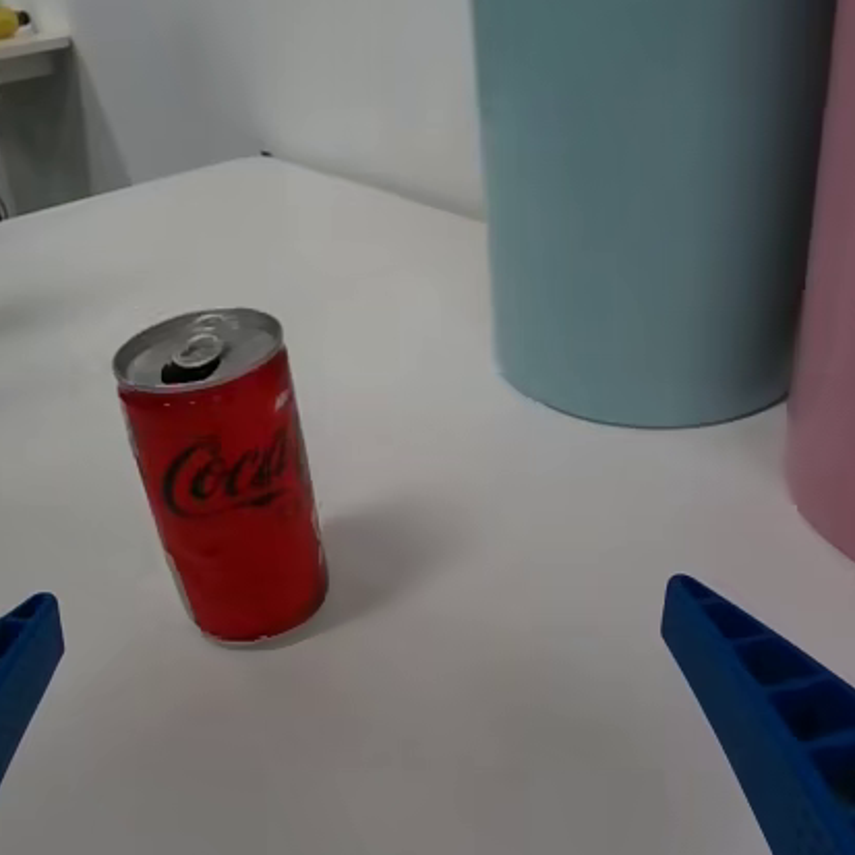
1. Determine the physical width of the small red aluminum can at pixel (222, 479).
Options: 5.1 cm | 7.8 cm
5.1 cm
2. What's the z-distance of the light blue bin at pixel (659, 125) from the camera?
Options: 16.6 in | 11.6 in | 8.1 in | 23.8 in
11.6 in
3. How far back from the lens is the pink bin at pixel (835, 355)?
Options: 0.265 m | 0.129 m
0.265 m
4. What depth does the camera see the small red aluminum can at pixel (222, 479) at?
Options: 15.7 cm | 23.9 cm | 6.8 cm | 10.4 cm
23.9 cm
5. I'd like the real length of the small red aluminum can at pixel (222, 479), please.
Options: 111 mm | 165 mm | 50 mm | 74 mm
111 mm
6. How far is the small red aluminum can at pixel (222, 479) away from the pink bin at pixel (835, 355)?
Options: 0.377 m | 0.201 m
0.201 m
